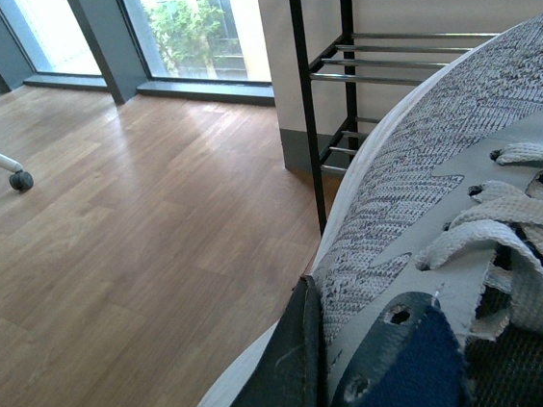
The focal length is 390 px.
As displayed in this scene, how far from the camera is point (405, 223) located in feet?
0.297

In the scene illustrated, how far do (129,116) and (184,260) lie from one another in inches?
41.61

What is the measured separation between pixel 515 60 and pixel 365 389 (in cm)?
12.0

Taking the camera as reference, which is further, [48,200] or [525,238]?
[48,200]

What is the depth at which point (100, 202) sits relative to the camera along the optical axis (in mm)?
1177

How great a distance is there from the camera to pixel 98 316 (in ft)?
2.646

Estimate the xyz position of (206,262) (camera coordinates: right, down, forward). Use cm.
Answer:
(-14.6, 13.2, 87.0)

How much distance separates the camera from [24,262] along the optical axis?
3.291 ft

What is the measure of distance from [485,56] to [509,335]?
10.3 centimetres

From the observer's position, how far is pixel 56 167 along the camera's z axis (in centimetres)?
143.9

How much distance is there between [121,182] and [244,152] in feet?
1.334

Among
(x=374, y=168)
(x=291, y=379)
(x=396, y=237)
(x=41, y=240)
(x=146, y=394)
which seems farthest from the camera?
(x=41, y=240)

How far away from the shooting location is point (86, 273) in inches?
36.15

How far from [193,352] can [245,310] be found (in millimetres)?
122

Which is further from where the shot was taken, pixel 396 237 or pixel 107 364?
pixel 107 364

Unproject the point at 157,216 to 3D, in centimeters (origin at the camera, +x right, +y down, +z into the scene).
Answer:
(-31.0, 3.4, 105.3)

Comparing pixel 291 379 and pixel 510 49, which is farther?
pixel 510 49

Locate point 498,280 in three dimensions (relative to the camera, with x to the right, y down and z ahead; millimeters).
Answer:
(45, 15, 74)

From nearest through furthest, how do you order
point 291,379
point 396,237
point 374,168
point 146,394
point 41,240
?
point 291,379 < point 396,237 < point 374,168 < point 146,394 < point 41,240

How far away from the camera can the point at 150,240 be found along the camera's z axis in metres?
0.975

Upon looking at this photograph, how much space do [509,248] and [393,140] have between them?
0.191 ft

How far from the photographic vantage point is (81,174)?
1.354 metres

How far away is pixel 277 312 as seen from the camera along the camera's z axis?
0.735 meters
